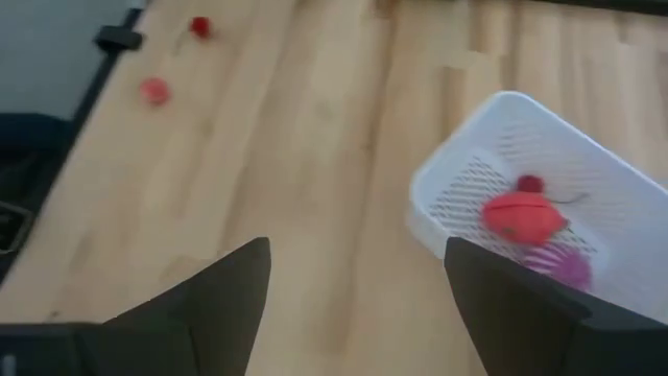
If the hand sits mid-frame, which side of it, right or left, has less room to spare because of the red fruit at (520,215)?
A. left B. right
B. right
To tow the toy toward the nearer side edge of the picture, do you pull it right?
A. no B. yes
B. yes
